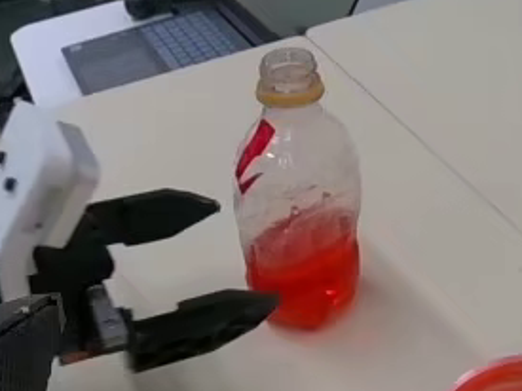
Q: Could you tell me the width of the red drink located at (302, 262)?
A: It's about 6.0 centimetres across.
